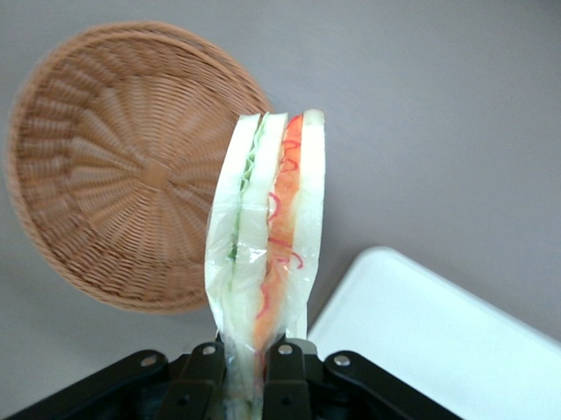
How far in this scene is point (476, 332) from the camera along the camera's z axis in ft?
1.32

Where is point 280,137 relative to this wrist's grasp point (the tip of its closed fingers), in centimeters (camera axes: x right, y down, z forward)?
(1.1, -9.0, 0.5)

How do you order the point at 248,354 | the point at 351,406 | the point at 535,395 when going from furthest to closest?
the point at 535,395 → the point at 248,354 → the point at 351,406

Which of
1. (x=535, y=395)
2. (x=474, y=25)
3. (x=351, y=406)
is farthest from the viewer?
(x=535, y=395)

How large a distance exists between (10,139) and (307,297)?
14.43 inches

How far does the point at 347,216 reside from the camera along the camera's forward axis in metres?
0.39

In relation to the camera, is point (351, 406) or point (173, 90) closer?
point (351, 406)

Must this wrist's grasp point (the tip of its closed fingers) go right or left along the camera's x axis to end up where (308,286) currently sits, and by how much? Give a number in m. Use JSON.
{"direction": "right", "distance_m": 0.023}

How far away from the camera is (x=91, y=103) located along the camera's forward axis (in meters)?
0.37

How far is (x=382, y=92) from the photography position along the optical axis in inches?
14.39

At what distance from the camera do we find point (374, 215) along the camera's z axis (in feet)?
1.28

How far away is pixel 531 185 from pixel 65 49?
502 millimetres

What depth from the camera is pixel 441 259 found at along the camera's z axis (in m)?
0.39

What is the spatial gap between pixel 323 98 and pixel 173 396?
0.34m

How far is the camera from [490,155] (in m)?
0.37

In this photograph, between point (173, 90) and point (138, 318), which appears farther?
point (138, 318)

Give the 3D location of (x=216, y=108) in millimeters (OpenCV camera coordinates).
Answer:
(-71, -115, 365)

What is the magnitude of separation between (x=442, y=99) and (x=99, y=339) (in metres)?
0.51

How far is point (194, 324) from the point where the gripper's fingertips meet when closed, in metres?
0.29

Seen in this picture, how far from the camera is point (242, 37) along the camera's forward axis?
14.33 inches

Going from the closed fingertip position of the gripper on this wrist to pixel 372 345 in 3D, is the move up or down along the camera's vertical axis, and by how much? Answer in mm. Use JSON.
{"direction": "down", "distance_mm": 108}

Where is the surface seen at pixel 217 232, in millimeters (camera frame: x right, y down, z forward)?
(-28, 8, 145)

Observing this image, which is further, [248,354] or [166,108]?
[166,108]

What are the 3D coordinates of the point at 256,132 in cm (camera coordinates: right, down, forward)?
(-1.3, -4.1, 17.2)

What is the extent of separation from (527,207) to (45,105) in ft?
1.74

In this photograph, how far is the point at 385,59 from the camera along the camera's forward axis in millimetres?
360

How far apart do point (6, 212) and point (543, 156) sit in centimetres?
62.7
